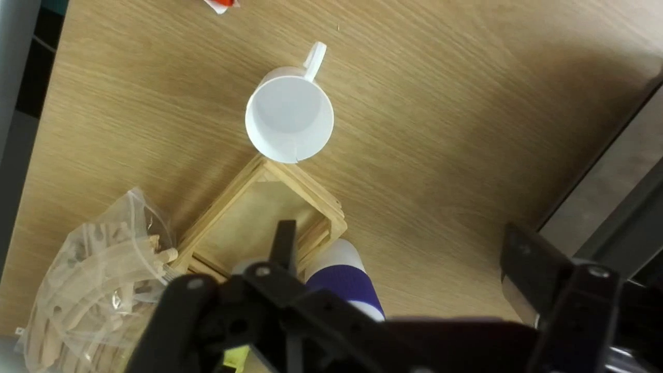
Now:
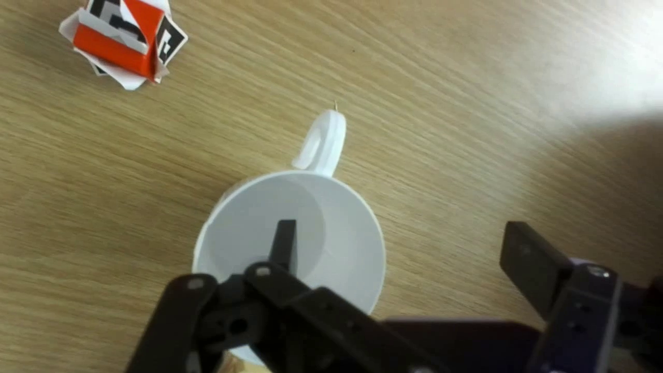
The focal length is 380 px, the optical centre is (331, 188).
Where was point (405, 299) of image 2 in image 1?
[367, 151]
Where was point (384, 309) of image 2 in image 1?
[353, 154]
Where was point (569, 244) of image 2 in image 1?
[487, 136]
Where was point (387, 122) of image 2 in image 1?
[371, 40]
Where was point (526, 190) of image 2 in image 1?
[462, 96]
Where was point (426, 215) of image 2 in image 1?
[388, 103]
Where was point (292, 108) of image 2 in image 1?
[310, 25]
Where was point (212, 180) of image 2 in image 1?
[260, 65]
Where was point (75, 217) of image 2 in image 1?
[190, 77]
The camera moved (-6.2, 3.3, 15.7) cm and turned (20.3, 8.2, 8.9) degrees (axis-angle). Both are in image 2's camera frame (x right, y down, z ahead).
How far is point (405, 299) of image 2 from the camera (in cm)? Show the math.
Same point in image 1: (367, 151)
Lens distortion: small
Corrected for the turn = (367, 151) rotated by (-20.3, -8.2, -8.9) degrees = (317, 287)
Parallax in x = 317 - 405 = -88 px
Pixels from centre = 317 - 331 = -14 px
Depth = (focal length * move right - pixels from centre * move ahead) / parallax = (380 * (-6.2) - (-14) * 15.7) / (-88) = (-2356 - (-219.8)) / (-88) = -2136.2 / (-88) = 24.3 cm
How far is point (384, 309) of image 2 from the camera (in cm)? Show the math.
Same point in image 1: (353, 154)
Lens distortion: small
Corrected for the turn = (353, 154) rotated by (-20.3, -8.2, -8.9) degrees = (303, 292)
Parallax in x = 303 - 384 = -81 px
Pixels from centre = 303 - 331 = -28 px
Depth = (focal length * move right - pixels from centre * move ahead) / parallax = (380 * (-6.2) - (-28) * 15.7) / (-81) = (-2356 - (-439.6)) / (-81) = -1916.4 / (-81) = 23.7 cm
